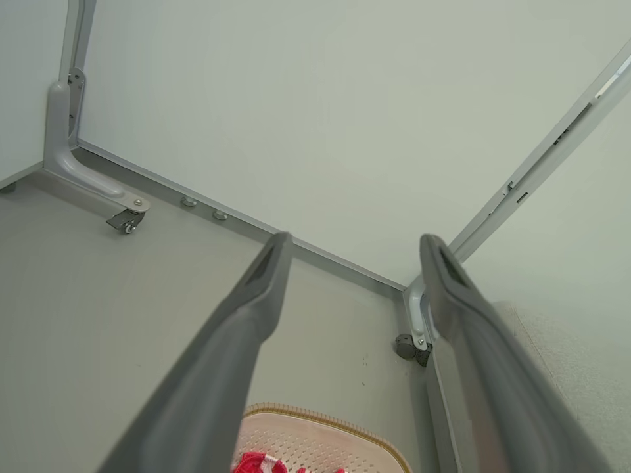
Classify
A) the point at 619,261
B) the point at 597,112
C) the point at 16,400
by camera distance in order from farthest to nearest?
the point at 619,261, the point at 597,112, the point at 16,400

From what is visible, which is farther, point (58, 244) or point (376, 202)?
point (376, 202)

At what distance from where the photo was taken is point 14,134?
1.848 ft

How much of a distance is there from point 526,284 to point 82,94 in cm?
125.4

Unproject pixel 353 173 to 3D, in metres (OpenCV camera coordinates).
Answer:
(0.093, -0.155, 0.772)

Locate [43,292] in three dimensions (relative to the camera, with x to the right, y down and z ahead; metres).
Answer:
(-0.465, 0.096, 0.578)

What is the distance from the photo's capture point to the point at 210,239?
85.3 cm

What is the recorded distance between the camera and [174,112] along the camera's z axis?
28.50 inches

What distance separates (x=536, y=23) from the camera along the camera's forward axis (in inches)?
22.20

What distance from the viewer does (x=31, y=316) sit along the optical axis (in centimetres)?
54.1

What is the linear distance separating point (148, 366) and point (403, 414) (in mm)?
535

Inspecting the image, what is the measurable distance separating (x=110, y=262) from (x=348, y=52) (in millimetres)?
639

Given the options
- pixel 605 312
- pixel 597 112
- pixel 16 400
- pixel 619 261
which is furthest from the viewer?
pixel 605 312

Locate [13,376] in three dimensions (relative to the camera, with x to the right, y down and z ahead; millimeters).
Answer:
(-429, 200, 475)

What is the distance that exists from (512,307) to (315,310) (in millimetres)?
456

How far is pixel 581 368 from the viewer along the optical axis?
50.6cm

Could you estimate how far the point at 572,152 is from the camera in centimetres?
69.6

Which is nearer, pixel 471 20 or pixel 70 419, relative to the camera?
pixel 70 419

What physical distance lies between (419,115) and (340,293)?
0.519 metres

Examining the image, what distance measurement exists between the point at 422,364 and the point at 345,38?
80.2cm

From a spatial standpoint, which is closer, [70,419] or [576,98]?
[70,419]

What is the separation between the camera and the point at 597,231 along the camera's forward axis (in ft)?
2.647

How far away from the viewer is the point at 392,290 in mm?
1050
